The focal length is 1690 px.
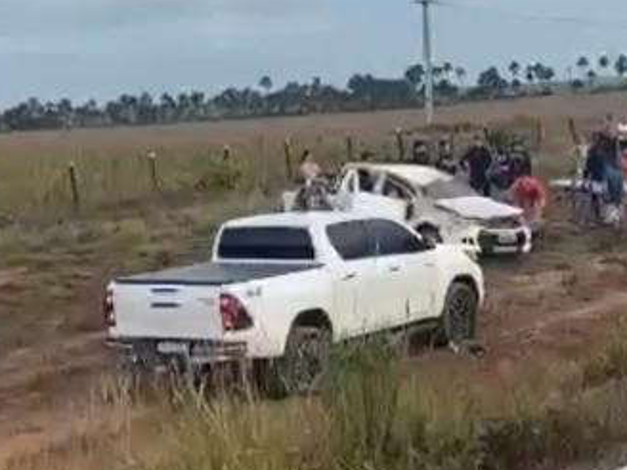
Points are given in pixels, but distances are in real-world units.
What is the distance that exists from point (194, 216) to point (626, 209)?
32.1ft

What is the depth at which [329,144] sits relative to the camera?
60.1 metres

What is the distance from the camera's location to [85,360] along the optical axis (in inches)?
736

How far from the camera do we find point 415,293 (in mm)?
16997

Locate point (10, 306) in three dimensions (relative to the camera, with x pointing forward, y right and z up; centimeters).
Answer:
(2370, -410, -98)

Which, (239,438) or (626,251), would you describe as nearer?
(239,438)

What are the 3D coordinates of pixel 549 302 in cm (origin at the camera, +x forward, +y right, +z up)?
(2141, 300, -86)

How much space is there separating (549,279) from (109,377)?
8.79 m

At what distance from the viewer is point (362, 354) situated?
9.61 metres

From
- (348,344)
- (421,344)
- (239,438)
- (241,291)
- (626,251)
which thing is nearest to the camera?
(239,438)

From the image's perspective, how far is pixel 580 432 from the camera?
9722 millimetres

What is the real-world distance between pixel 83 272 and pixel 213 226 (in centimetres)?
648

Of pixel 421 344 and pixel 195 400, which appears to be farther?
pixel 421 344

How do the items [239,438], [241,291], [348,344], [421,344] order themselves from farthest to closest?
[421,344]
[241,291]
[348,344]
[239,438]

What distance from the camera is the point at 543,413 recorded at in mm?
9693

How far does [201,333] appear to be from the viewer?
14.8 metres

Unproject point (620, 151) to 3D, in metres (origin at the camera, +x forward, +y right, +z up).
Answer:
(30.59, 5.59, 1.52)

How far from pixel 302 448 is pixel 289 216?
27.4ft

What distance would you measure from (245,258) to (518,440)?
295 inches

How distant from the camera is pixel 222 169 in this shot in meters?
45.7

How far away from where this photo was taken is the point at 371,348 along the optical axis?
32.6 ft

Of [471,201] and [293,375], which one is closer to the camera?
[293,375]

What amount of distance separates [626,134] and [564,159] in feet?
57.4
